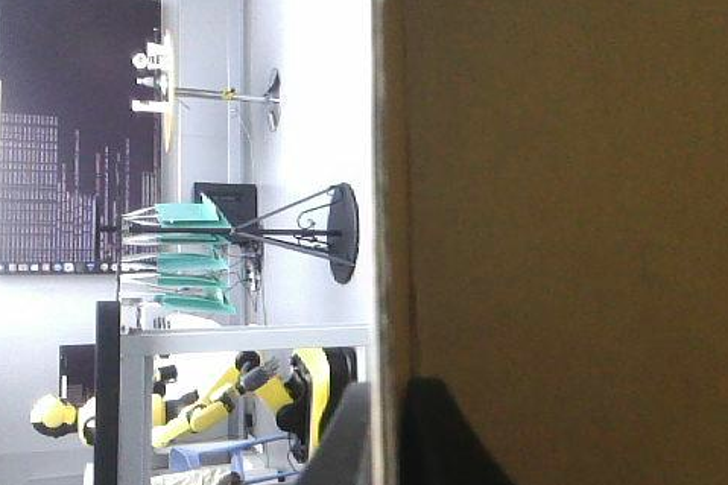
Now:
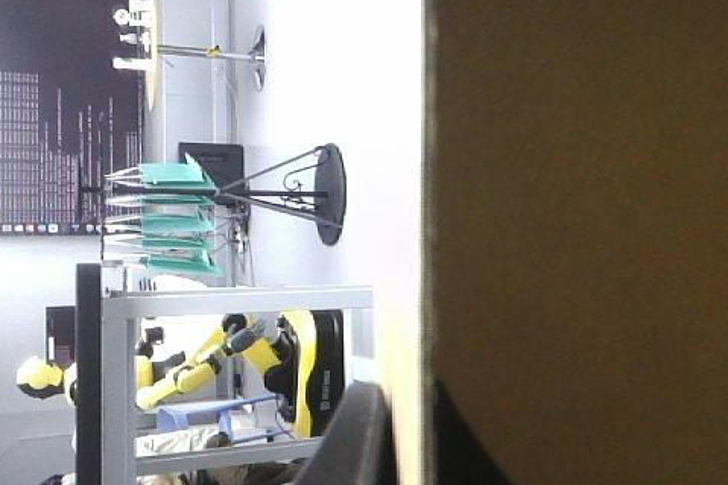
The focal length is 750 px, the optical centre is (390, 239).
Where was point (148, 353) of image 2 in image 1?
[161, 392]
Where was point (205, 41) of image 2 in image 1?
[221, 84]
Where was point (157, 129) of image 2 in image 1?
[172, 170]
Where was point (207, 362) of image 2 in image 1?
[220, 401]
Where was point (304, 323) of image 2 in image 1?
[317, 360]
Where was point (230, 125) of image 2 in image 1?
[244, 165]
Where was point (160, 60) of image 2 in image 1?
[176, 102]
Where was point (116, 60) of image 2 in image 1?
[133, 102]
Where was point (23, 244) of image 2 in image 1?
[39, 282]
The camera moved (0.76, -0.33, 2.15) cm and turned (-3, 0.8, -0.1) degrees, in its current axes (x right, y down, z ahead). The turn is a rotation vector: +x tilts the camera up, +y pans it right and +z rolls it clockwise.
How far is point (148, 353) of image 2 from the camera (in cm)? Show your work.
Match in image 1: (161, 392)
Lens distortion: small
Corrected for the turn = (161, 392) rotated by (3, -0.8, 0.1) degrees = (151, 352)
Parallax in x = 151 − 148 = 3 px, too small to triangulate
Depth by eye ≈ 391.7 cm
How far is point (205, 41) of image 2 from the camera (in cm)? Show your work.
Match in image 1: (221, 84)
Lens distortion: small
Corrected for the turn = (221, 84) rotated by (3, -0.8, 0.1) degrees = (208, 42)
Parallax in x = 208 − 205 = 3 px, too small to triangulate
Depth by eye ≈ 531.2 cm
